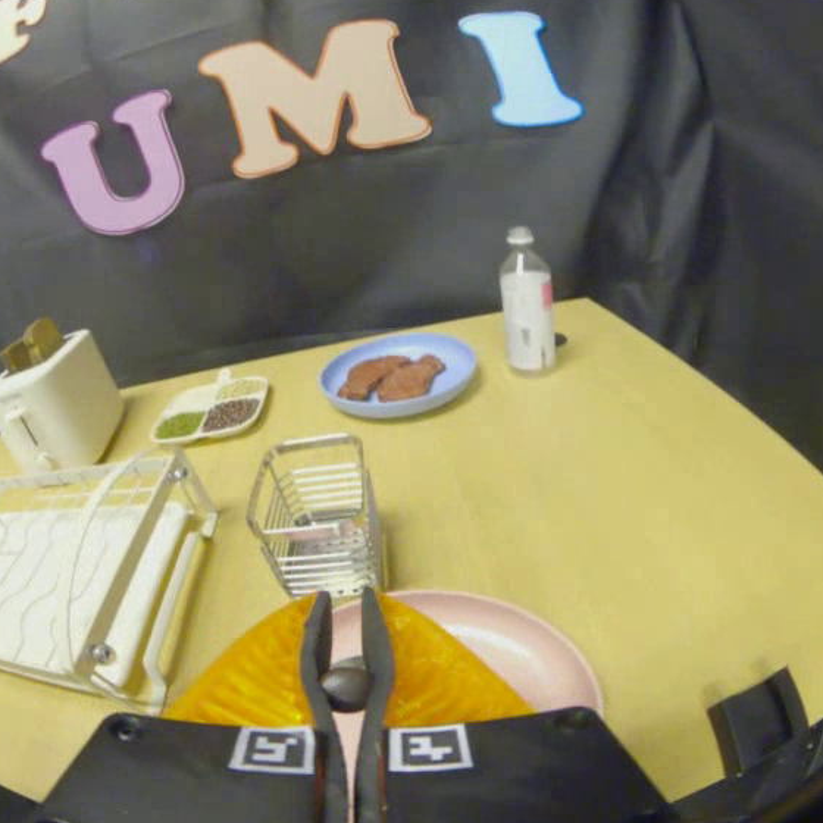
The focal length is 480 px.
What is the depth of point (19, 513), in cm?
49.4
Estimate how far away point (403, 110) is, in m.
0.670
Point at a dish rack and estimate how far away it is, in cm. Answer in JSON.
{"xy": [28, 565], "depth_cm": 40.3}
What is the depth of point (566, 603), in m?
0.297
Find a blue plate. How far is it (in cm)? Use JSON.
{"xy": [415, 344], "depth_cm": 67.8}
